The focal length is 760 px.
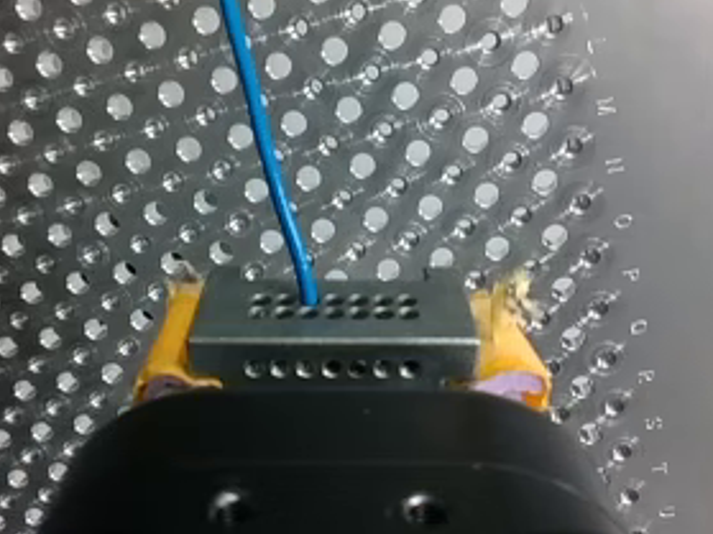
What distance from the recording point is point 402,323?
119 millimetres

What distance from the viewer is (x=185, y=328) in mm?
125

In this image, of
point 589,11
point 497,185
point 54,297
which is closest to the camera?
point 589,11

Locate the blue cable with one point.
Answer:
[261, 144]

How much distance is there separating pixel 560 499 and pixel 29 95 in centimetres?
25.4

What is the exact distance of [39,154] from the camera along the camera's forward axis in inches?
10.95

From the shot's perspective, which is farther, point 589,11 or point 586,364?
point 586,364

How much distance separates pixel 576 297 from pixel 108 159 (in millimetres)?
176

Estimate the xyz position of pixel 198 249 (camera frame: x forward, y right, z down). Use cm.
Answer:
(28.4, -5.9, -0.7)

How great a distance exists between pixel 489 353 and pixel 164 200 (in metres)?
0.186

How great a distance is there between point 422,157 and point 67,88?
12.8cm

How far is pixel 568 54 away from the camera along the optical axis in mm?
250

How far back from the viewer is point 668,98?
0.251 metres

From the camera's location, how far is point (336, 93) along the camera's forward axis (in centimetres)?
26.1

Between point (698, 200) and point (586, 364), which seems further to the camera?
point (586, 364)

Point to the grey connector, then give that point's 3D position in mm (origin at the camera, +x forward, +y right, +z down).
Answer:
[328,318], at (121, -4, 8)

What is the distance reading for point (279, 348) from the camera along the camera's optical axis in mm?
116

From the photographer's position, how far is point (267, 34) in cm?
25.6

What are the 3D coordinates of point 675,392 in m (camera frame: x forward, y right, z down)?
(0.285, 0.117, 0.046)
